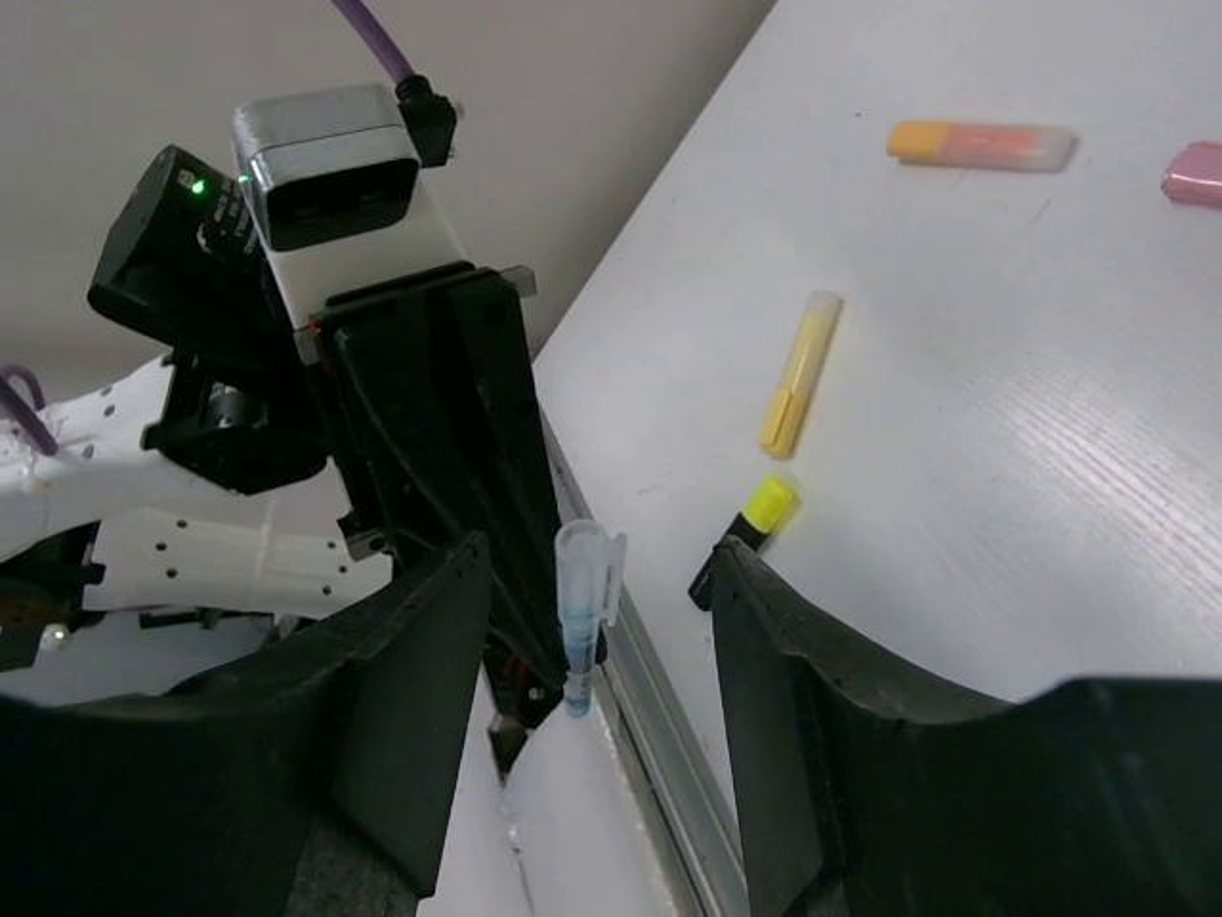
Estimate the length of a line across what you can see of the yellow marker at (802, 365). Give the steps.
True size ≈ 11.9 cm
Opposite edges: (772, 454), (827, 293)
Size in the image = √((827 − 772)² + (454 − 293)²) = 170 px
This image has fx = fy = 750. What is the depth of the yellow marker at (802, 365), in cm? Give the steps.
Distance from the camera = focal length × true size / size in the image = 750 × 11.9 / 170 = 52.5 cm
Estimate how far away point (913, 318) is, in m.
0.465
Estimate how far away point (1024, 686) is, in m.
0.359
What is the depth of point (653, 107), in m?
0.733
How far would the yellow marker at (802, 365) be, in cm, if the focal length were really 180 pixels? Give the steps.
Distance from the camera = focal length × true size / size in the image = 180 × 11.9 / 170 = 12.6 cm
